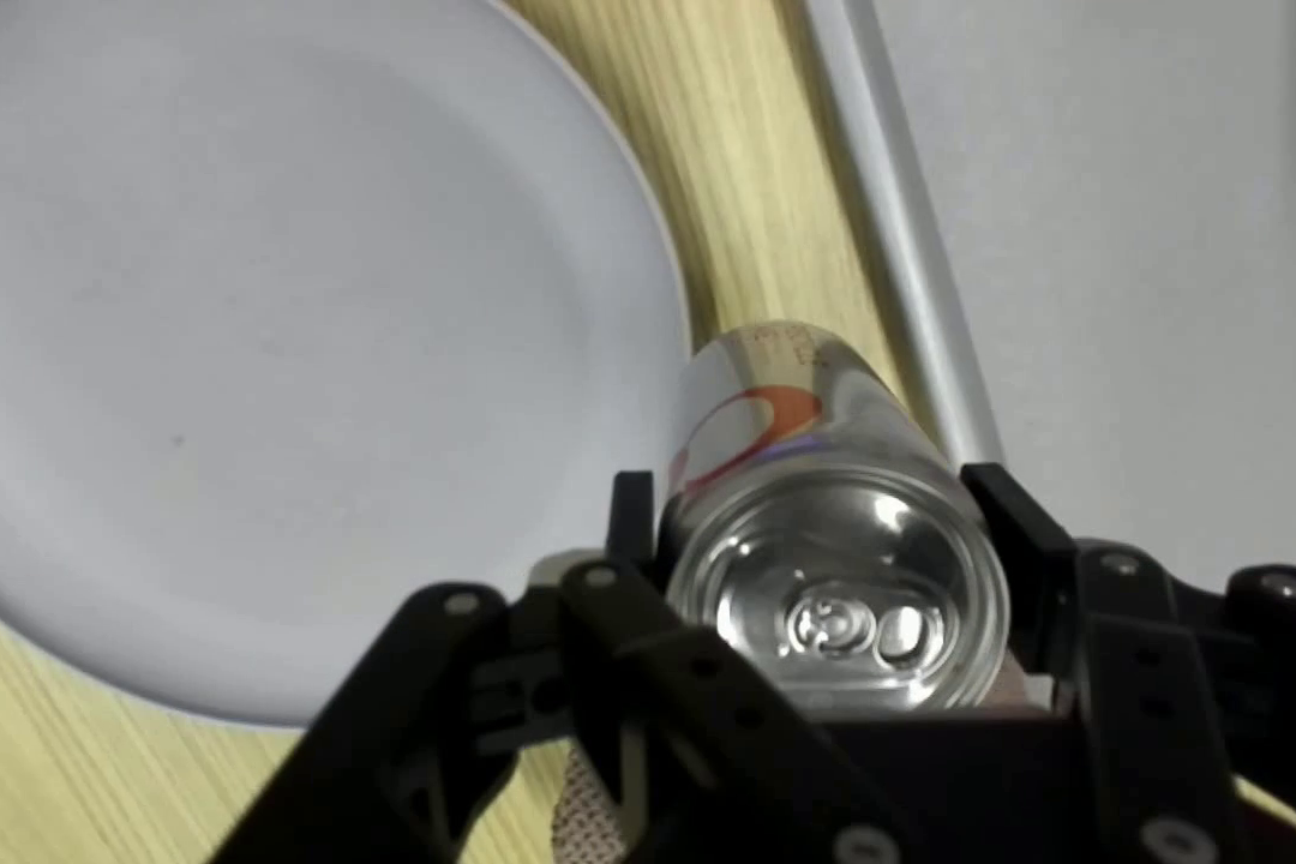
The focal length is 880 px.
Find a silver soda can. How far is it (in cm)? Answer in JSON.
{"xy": [823, 535], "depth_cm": 13.9}
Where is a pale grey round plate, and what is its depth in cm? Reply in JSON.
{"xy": [280, 313], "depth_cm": 27.6}
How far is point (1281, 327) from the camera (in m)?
0.284
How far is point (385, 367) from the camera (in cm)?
28.3
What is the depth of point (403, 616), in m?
0.113
